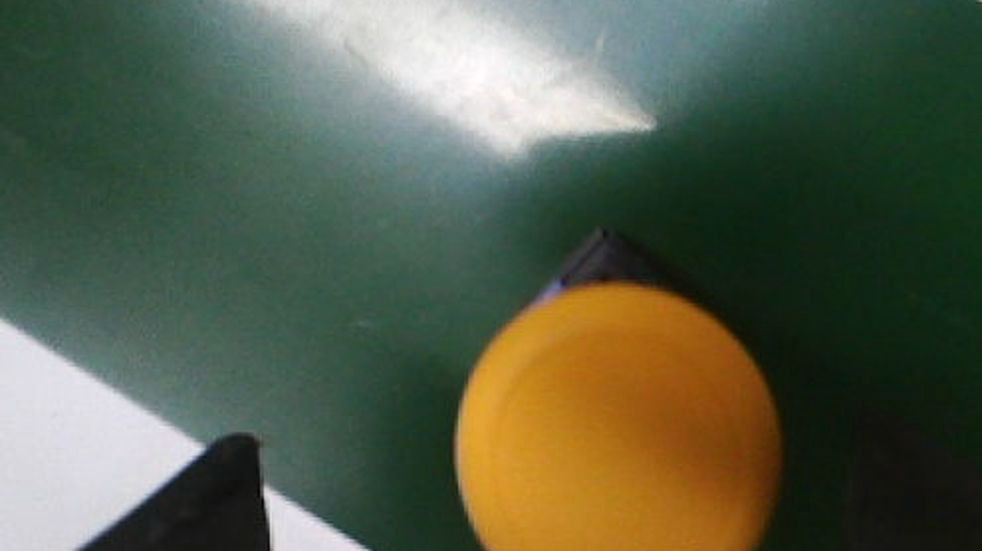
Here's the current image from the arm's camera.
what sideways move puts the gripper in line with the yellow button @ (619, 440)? That's 0.6 centimeters to the right.
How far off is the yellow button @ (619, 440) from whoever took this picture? The yellow button @ (619, 440) sits about 10.8 centimeters away.
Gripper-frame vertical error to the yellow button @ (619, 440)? Moving 1.2 centimeters up aligns it.
